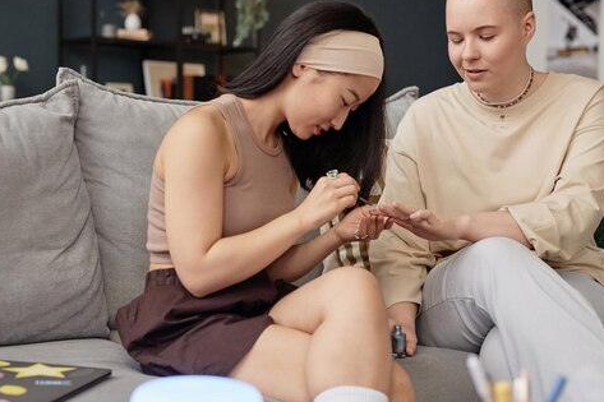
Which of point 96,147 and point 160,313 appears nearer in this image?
point 160,313

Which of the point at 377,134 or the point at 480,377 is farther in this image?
the point at 377,134

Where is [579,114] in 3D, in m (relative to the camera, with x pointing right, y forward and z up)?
(0.62, 2.15, 0.19)

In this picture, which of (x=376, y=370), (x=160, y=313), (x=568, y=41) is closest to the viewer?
(x=376, y=370)

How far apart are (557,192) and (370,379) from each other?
0.81 metres

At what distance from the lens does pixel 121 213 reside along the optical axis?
2.15m

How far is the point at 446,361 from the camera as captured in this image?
188 centimetres

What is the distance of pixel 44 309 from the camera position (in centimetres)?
196

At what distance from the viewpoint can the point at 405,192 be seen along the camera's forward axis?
7.32 feet

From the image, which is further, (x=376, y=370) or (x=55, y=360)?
(x=55, y=360)

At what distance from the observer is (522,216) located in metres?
2.01

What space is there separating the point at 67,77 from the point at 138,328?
70 centimetres

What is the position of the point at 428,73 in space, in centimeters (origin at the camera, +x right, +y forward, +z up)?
(92, 702, 93)

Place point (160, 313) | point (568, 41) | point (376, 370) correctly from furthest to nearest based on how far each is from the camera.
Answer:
point (568, 41) > point (160, 313) > point (376, 370)

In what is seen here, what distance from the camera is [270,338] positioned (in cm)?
165

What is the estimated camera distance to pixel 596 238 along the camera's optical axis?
2245 mm

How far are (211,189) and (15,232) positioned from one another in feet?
1.58

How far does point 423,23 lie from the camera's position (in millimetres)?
6988

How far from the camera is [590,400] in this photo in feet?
5.10

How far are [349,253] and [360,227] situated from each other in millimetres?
337

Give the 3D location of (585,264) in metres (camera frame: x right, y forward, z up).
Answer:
(0.62, 2.12, -0.14)

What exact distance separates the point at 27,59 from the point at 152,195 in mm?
3400

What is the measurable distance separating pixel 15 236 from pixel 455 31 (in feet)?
3.37
